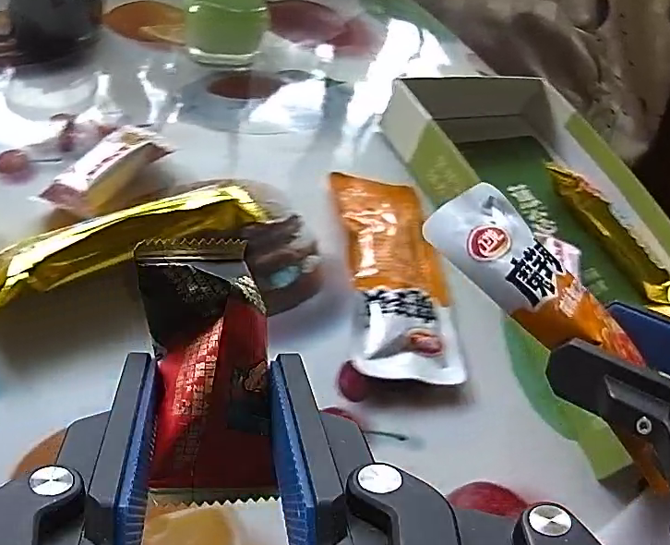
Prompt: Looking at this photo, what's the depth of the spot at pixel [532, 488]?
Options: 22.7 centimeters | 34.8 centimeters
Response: 22.7 centimeters

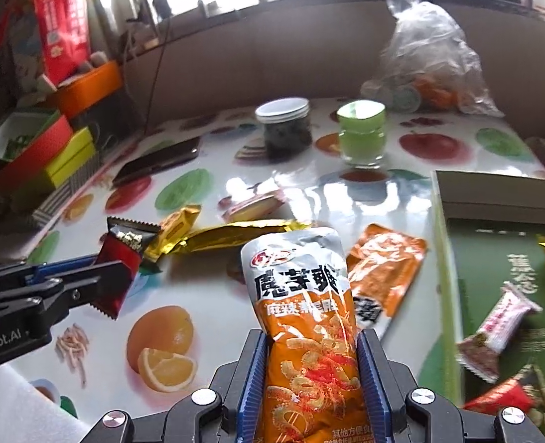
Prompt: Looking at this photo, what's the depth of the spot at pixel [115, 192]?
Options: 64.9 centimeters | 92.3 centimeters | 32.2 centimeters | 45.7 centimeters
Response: 45.7 centimeters

